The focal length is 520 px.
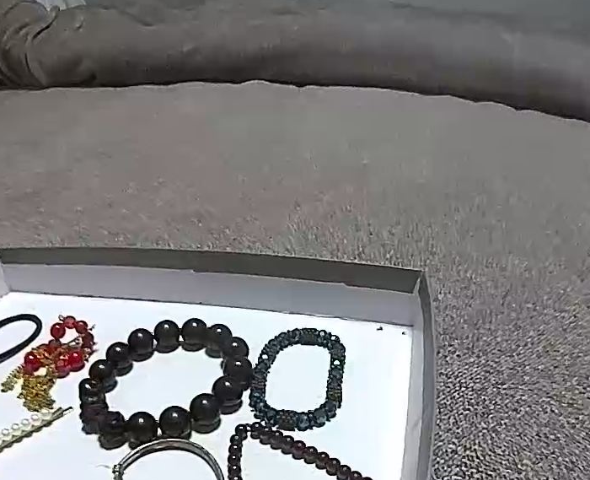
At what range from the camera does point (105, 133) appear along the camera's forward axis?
2.133 feet

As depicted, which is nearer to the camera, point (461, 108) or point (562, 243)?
point (562, 243)

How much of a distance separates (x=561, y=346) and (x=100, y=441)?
0.833ft

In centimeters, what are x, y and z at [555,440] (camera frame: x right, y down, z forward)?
(12.2, 8.6, 20.5)

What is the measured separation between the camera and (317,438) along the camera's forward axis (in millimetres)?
211

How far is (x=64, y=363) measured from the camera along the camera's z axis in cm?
25.1

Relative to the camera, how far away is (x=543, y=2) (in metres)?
1.95

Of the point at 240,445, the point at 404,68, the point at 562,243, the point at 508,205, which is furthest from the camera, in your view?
the point at 404,68

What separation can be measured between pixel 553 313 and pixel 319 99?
20.96 inches

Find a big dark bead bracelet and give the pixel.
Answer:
(165, 387)

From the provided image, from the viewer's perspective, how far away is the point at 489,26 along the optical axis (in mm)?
917

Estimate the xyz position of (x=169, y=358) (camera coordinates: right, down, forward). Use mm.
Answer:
(-66, 61, 262)

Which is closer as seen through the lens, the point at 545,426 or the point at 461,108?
the point at 545,426

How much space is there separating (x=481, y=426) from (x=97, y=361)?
19.0cm

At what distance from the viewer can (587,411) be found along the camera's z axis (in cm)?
22.1

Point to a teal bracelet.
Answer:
(300,379)

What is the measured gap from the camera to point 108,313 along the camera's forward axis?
30.4 cm

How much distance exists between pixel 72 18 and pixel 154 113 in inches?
20.05

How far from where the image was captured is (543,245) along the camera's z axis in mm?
380
